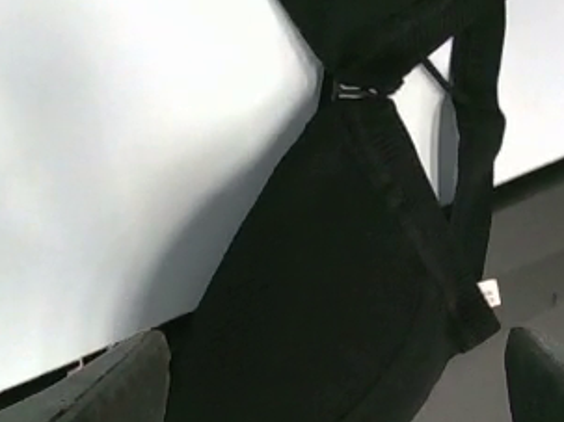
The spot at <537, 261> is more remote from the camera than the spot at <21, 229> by 5.1 in.
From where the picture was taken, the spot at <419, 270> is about 10.5 in away.
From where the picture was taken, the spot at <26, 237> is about 7.7 in away.
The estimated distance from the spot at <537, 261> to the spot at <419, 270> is 3.5 in.
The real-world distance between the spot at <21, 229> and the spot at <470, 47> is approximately 6.6 in.
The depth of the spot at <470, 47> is 10.5 in.
